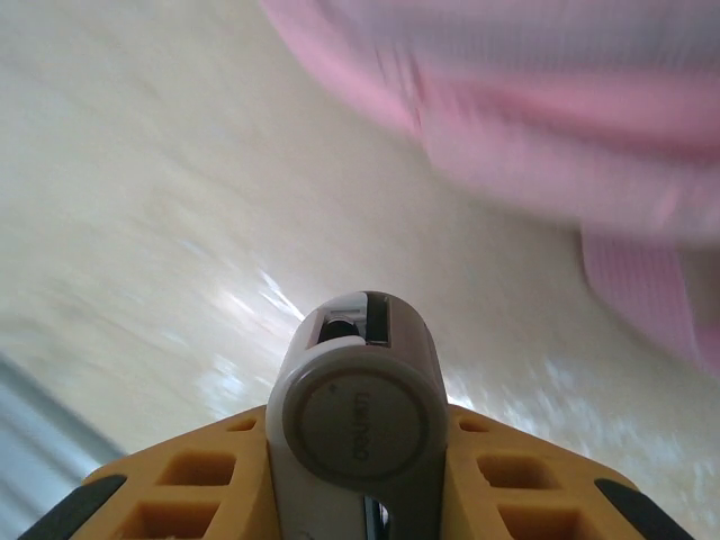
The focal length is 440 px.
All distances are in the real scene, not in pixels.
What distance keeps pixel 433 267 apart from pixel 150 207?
12.2cm

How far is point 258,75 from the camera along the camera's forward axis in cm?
17.2

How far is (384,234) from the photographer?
0.162 metres

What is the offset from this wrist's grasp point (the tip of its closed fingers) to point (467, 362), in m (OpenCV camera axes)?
(0.038, 0.000, 0.062)

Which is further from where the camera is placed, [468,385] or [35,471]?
[35,471]

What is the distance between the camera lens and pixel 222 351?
0.597ft

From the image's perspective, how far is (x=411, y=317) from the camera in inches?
3.35

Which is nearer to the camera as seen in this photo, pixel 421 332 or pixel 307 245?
pixel 421 332

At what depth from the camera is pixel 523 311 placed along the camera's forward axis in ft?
0.493

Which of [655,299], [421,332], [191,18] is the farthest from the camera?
[191,18]

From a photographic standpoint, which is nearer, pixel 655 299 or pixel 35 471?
pixel 655 299

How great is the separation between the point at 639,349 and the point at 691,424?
1.09 inches

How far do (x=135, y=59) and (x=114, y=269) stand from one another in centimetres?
9.1

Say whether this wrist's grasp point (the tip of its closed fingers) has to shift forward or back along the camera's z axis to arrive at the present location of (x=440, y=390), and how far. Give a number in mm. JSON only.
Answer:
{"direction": "back", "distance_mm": 26}

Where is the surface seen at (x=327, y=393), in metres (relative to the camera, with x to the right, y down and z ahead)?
(-0.004, 0.019, 0.065)

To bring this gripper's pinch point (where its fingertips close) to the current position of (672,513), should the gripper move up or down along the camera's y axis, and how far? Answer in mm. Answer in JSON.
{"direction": "down", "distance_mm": 45}

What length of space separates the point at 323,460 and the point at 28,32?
0.240 metres

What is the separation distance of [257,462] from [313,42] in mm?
151

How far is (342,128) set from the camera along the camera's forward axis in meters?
0.164

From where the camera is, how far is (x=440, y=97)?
0.506 feet

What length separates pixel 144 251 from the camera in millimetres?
190

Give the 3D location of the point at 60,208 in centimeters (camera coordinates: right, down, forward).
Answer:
(-13.6, -2.7, 20.1)

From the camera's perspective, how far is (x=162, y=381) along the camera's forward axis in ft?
0.626

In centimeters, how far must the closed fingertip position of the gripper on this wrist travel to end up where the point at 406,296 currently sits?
7.3

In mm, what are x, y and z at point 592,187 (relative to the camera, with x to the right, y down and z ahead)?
(76, -26, 143)

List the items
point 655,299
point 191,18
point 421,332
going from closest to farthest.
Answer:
point 421,332
point 655,299
point 191,18

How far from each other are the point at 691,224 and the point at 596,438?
0.075m
